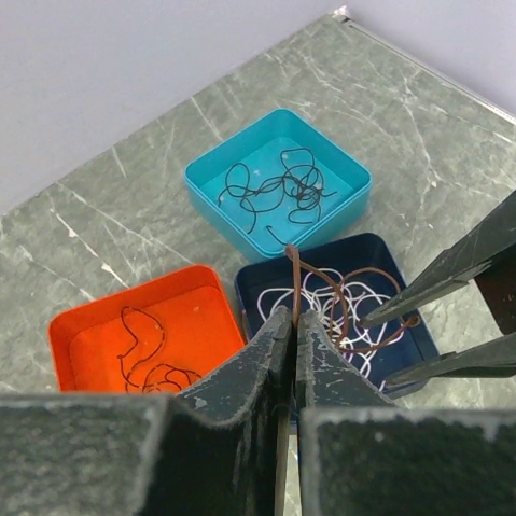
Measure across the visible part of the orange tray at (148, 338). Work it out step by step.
Actual size ≈ 19.3 cm
Edge pixels: (57, 374), (231, 311)
Size in the image = √((231 - 57)² + (374 - 311)²) = 185 px
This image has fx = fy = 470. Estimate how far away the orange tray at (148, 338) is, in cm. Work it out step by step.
Distance = focal length × actual size / size in the image = 470 × 19.3 / 185 = 49.0 cm
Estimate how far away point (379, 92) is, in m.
0.768
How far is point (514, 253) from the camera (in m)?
0.209
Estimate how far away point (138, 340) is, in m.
0.533
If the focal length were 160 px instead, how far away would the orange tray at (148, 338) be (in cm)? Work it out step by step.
Distance = focal length × actual size / size in the image = 160 × 19.3 / 185 = 16.7 cm
